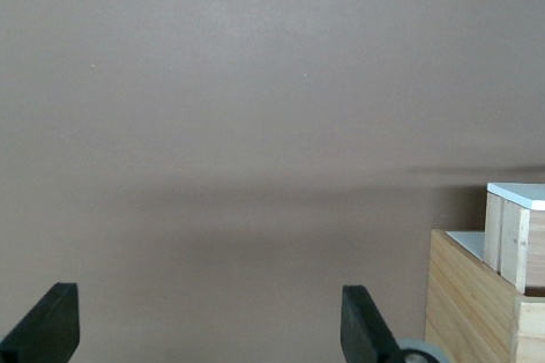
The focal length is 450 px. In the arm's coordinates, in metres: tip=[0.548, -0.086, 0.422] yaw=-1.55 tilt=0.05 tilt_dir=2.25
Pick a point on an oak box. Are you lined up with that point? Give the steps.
Oak box: at (514, 323)
Where the gripper would land: (246, 133)
Error right in the picture ≈ 0.248 m
Error up in the picture ≈ -0.148 m
Picture right, in the arm's axes = (cos(yaw), sin(yaw)) = (cos(-1.55), sin(-1.55)) = (0.021, -1.000)
Picture up, in the arm's axes = (-sin(yaw), cos(yaw)) = (1.000, 0.021)
Move = error right * picture right + error up * picture up = 0.248 * (0.021, -1.000) + (-0.148) * (1.000, 0.021) = (-0.143, -0.251) m
Goal = tip + move = (0.548, -0.086) + (-0.143, -0.251) = (0.405, -0.337) m
Length of the move = sqrt((-0.143)^2 + (-0.251)^2) = 0.289 m
Lined up (within 0.02 m)? 0.289 >= 0.02, so no
